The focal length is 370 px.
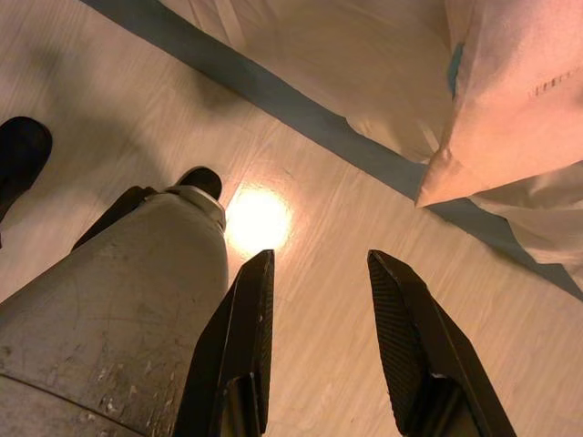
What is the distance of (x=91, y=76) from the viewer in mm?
546

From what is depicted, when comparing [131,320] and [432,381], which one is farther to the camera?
[131,320]

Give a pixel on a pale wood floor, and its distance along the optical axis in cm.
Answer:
[320,237], 67.3 cm

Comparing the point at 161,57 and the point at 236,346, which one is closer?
the point at 236,346

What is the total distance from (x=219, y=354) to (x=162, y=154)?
55.9 centimetres

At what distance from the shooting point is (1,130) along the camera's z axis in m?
0.524

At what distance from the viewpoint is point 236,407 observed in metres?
0.068

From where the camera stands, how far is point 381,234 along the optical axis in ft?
2.311

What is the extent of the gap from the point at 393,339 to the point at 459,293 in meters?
0.766

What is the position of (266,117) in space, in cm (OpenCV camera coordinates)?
(-4.4, -16.5, 61.5)

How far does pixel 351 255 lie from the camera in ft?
2.279

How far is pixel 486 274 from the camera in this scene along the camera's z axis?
2.577 ft

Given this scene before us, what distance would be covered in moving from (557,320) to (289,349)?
0.647 metres

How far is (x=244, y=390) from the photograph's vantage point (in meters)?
0.069

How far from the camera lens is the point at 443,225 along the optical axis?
0.737 m

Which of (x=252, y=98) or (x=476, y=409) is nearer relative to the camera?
(x=476, y=409)

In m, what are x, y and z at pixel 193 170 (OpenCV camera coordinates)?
(-0.160, -0.075, 0.595)

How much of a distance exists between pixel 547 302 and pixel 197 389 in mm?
996
